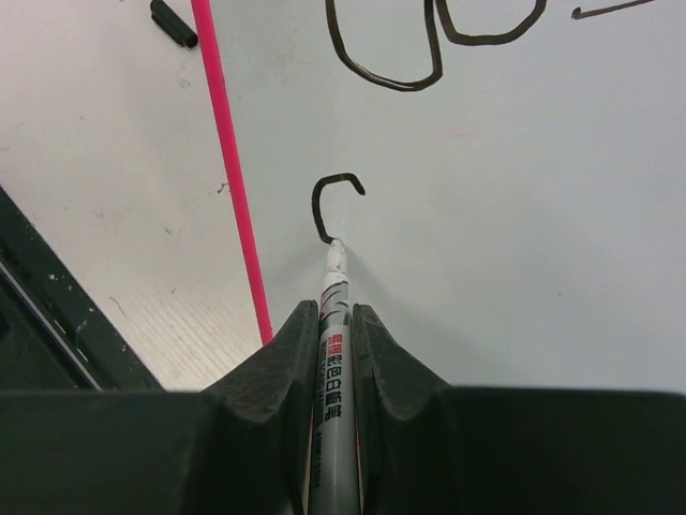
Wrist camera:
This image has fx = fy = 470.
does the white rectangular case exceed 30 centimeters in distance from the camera I can't spot any white rectangular case.
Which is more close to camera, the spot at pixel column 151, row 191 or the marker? the marker
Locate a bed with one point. I can't answer that: there isn't a bed in the photo.
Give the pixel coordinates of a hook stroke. column 315, row 209
